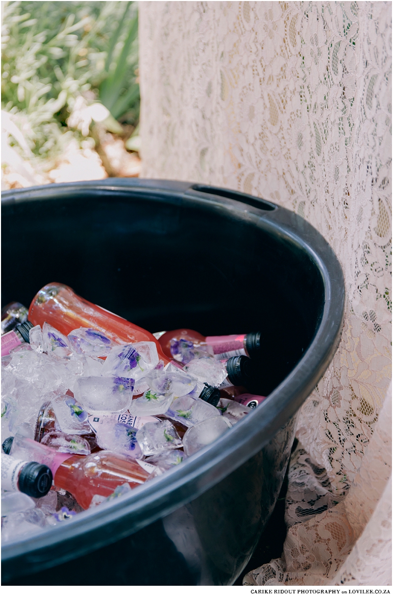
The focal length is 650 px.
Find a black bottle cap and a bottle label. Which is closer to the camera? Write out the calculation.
Black bottle cap: pixel (35, 479), depth ≈ 60.9 cm
Bottle label: pixel (118, 419), depth ≈ 72.0 cm
Depths: 60.9 < 72.0
Closer: black bottle cap
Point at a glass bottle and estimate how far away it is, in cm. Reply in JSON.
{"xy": [82, 470], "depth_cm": 67.9}
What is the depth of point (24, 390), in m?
0.753
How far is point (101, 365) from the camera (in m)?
0.754
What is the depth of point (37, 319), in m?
0.891
